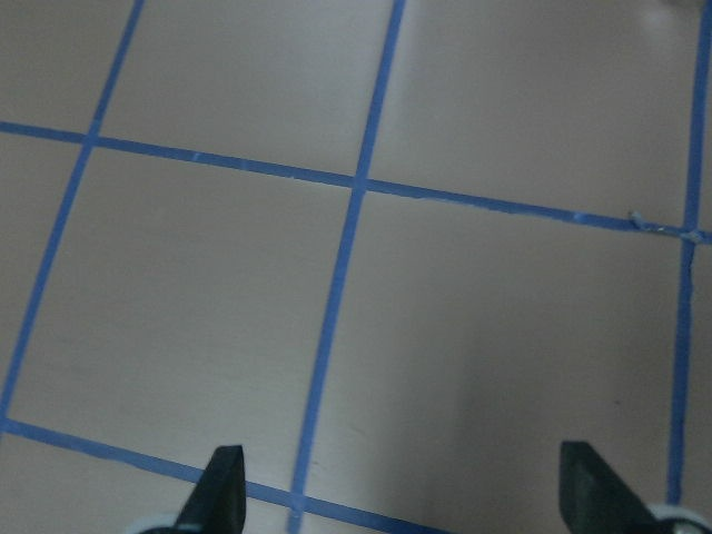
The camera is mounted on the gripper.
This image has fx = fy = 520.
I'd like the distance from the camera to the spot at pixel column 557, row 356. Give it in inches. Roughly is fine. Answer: 14 inches
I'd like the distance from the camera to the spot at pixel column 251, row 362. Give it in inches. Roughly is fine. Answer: 15 inches
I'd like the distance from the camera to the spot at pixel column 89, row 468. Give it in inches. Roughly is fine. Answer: 15 inches
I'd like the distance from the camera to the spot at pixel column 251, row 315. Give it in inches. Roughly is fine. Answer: 16 inches
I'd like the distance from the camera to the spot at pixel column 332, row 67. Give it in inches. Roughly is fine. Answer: 17 inches
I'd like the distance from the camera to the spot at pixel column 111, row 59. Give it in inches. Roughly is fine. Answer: 18 inches
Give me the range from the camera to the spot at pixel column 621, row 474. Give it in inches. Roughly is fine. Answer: 13 inches
